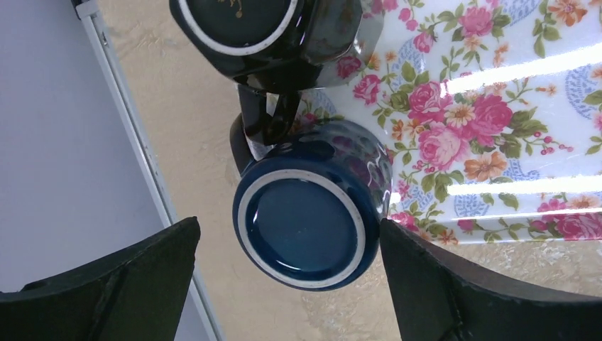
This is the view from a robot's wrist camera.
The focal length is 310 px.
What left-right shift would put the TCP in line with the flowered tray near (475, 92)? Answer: Centering the tool tip on the flowered tray calls for a sideways translation of 11.6 centimetres right.
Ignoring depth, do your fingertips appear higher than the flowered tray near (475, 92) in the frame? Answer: No.
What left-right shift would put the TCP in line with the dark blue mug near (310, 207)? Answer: Centering the tool tip on the dark blue mug near (310, 207) calls for a sideways translation of 1.0 centimetres right.
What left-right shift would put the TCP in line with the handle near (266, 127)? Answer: Centering the tool tip on the handle near (266, 127) calls for a sideways translation of 1.4 centimetres left.
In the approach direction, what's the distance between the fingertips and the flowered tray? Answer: The axial distance from the jaws to the flowered tray is 8.5 centimetres.
